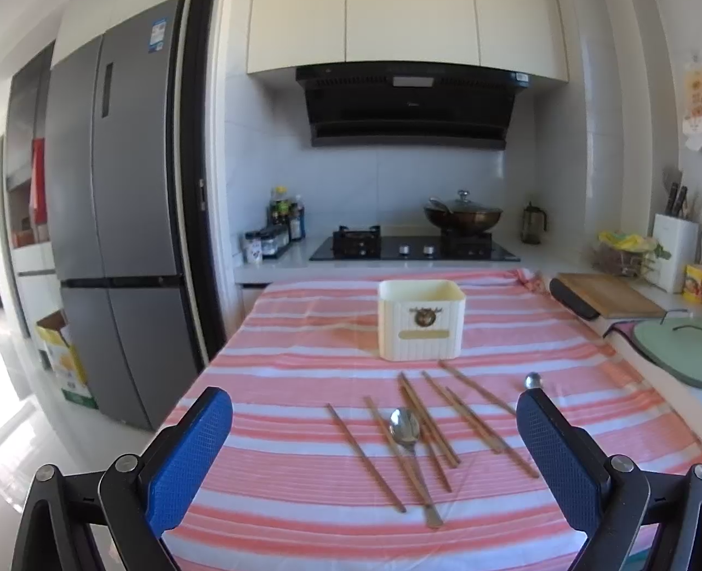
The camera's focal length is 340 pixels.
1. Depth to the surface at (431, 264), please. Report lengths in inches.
43.4 in
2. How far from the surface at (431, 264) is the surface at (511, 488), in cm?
84.5 cm
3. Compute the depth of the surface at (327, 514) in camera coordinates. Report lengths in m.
0.316 m
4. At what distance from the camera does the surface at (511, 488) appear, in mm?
321 mm
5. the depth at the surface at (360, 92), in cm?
122.4 cm
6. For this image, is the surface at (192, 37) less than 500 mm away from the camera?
no
